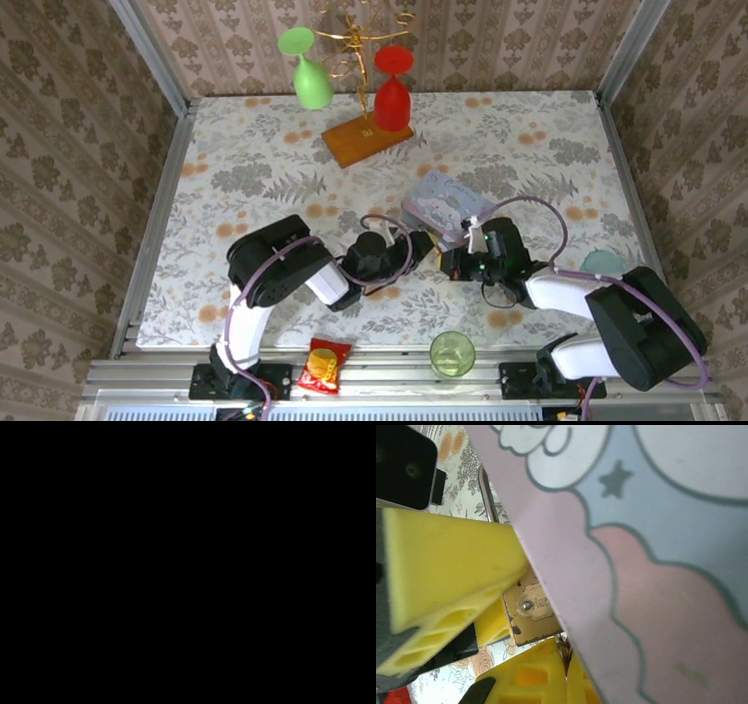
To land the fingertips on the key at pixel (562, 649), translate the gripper 0.2 centimetres to the left, 1.0 centimetres up and 0.9 centimetres back.
